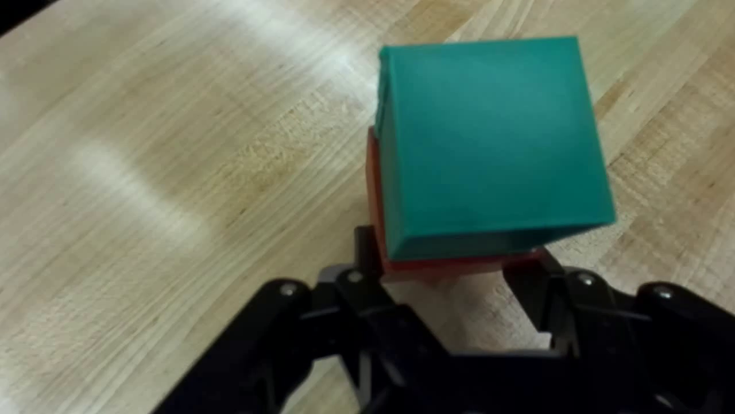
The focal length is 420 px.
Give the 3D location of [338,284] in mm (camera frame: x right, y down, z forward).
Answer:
(-8, 22, 120)

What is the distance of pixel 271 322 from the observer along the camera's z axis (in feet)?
0.33

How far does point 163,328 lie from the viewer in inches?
7.27

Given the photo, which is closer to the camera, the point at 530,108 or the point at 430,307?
the point at 530,108

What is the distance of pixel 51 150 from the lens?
20.0 centimetres

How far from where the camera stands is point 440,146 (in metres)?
0.09

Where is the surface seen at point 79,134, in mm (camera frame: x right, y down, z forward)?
(-138, -35, 202)

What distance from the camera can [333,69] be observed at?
0.22 m

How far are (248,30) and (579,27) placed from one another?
0.18m

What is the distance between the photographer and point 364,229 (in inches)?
6.25

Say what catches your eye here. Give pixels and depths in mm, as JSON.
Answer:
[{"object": "orange cube", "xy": [443, 267], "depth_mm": 125}, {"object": "green cube", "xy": [499, 138], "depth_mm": 89}]

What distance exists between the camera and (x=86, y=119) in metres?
0.20

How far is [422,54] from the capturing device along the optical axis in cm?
9.2

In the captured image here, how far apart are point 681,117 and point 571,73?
0.590ft

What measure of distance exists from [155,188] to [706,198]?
0.27 m

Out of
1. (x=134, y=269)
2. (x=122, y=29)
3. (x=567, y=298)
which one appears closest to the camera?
(x=567, y=298)

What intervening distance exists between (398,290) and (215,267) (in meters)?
0.08

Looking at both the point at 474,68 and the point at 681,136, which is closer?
the point at 474,68
